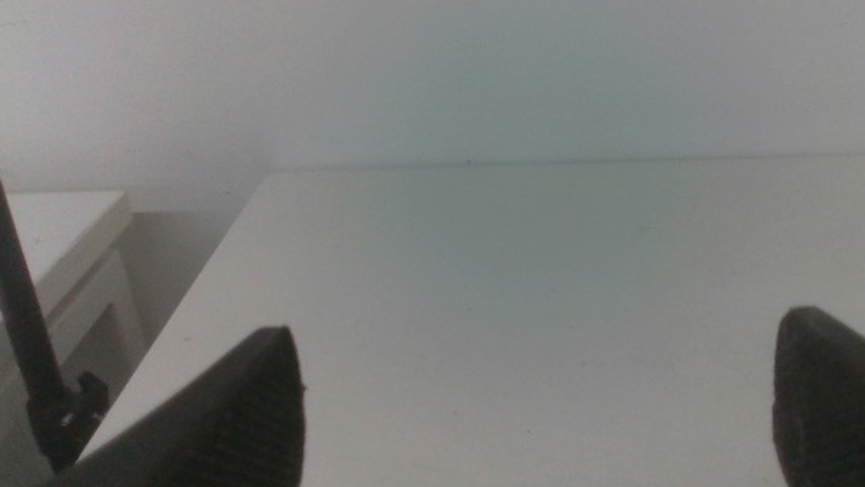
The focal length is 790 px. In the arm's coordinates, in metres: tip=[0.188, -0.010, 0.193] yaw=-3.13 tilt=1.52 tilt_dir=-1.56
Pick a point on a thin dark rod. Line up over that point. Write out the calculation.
Thin dark rod: pixel (7, 294)
Where the gripper would land: below the image
Gap right in the image ≈ -0.288 m
Gap up in the image ≈ 0.281 m
Image right, in the arm's axes = (cos(yaw), sin(yaw)) = (cos(-3.13), sin(-3.13)) = (-1.000, -0.012)
Image up, in the arm's axes = (-sin(yaw), cos(yaw)) = (0.012, -1.000)
Move = gap right × image right + gap up × image up = -0.288 × (-1.000, -0.012) + 0.281 × (0.012, -1.000) = (0.291, -0.278) m
New position = tip + move = (0.188, -0.010) + (0.291, -0.278) = (0.479, -0.288) m
Distance to move = √(0.291² + (-0.278)²) = 0.402 m
Lined up to begin with (within 0.02 m)? 0.402 ≥ 0.02, so no
